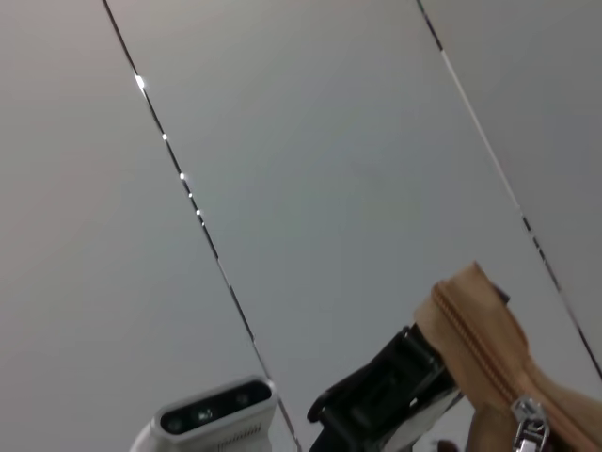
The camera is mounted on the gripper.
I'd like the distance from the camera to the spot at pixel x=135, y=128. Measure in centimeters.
72.4

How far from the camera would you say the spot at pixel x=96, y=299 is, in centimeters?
69.8

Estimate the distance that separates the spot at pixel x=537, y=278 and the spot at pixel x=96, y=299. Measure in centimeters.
56.2

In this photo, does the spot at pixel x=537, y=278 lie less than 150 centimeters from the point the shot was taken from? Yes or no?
Yes.

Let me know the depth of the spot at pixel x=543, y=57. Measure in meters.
0.645

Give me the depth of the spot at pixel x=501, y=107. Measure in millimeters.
726

